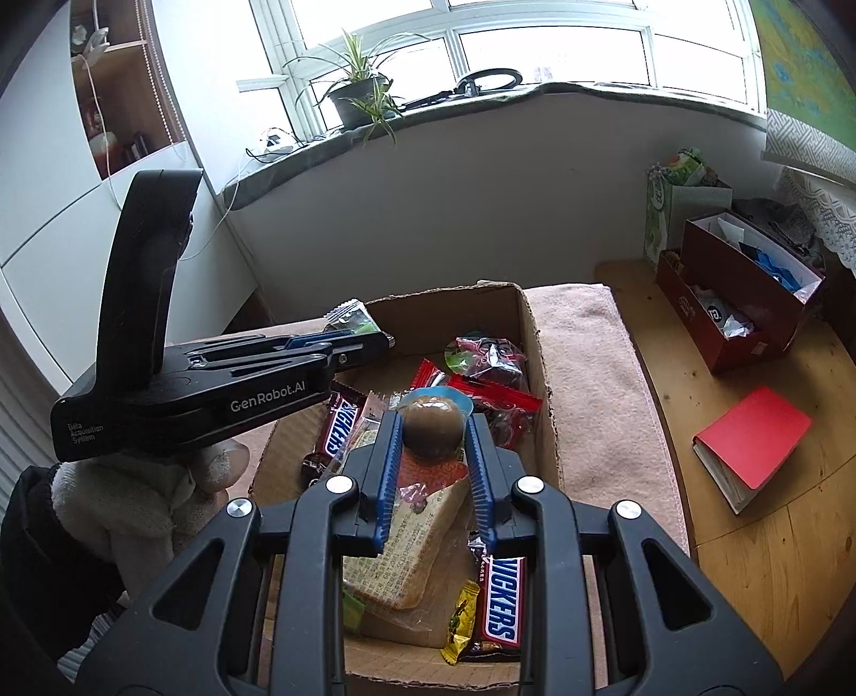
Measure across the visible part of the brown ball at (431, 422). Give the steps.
Actual size ≈ 2.7 cm
Opposite edges: (429, 395), (436, 464)
Size in pixels = √((436 − 429)² + (464 − 395)²) = 69 px
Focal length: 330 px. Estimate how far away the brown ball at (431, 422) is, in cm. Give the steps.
Depth = focal length × actual size ÷ size in pixels = 330 × 2.7 ÷ 69 = 12.9 cm
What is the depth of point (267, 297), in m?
0.944
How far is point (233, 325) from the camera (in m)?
0.870
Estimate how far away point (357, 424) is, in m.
0.230
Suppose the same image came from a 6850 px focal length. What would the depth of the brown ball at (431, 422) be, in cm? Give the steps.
Depth = focal length × actual size ÷ size in pixels = 6850 × 2.7 ÷ 69 = 268.0 cm
